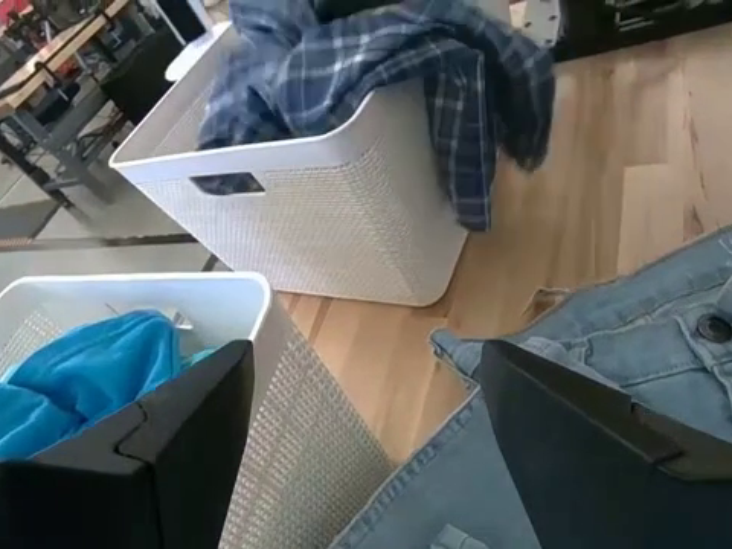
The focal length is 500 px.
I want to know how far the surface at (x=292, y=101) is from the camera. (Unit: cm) 35.8 cm
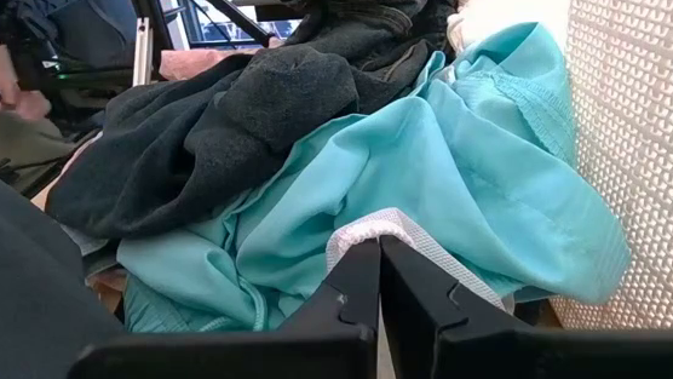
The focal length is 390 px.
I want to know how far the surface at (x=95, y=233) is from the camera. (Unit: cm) 24.3 cm
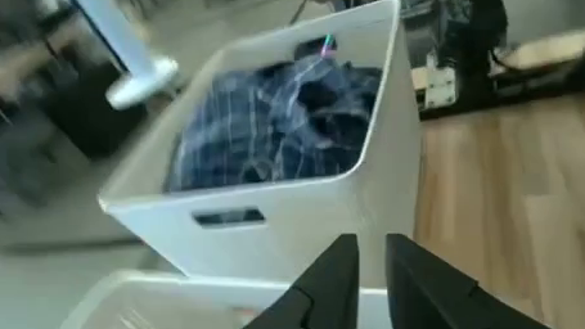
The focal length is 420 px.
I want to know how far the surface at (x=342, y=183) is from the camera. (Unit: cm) 31.4 cm
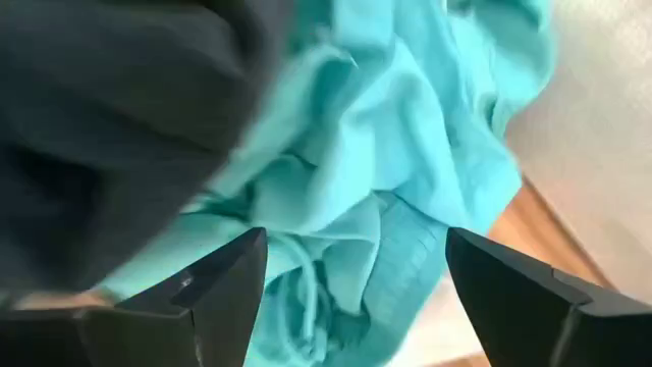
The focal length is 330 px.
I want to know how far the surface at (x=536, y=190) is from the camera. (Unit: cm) 25.6 cm
